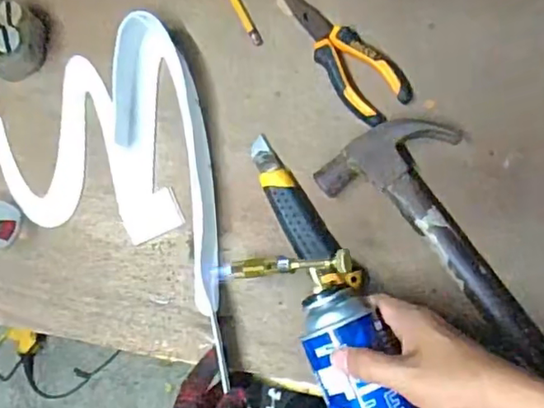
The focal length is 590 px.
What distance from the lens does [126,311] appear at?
564 millimetres

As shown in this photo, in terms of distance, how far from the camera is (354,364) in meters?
0.420

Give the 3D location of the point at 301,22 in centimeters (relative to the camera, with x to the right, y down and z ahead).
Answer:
(2.8, -17.2, 57.1)

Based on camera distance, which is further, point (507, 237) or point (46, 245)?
point (46, 245)

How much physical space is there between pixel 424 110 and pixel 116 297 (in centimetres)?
34.3

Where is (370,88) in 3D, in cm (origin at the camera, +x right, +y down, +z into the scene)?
(9.4, -10.9, 56.9)

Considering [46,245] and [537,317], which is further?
[46,245]

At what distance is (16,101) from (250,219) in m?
0.267

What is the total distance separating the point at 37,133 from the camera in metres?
0.594

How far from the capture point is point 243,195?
56.8cm

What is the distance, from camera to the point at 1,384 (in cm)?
133.4

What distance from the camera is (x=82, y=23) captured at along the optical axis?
60.1 cm

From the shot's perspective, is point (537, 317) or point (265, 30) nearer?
point (537, 317)

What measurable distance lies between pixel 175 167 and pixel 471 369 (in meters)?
0.325

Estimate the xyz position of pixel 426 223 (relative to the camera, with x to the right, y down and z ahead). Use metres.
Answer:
(0.134, 0.017, 0.514)

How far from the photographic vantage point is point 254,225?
55.9 centimetres

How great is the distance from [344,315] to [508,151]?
0.714ft

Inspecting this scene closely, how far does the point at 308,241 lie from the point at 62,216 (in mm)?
248

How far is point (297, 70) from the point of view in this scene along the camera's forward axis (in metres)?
0.566

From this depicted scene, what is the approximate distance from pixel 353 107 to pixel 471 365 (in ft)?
0.846

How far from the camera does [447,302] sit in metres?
0.522
